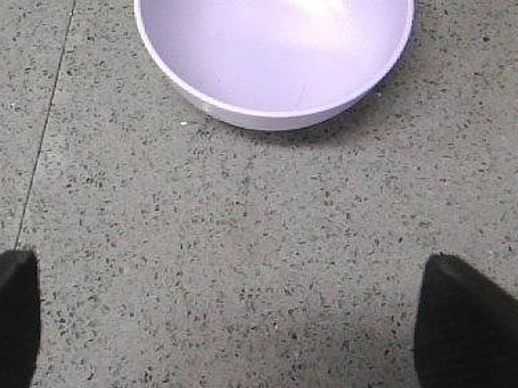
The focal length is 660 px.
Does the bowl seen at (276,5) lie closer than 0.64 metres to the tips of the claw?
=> yes
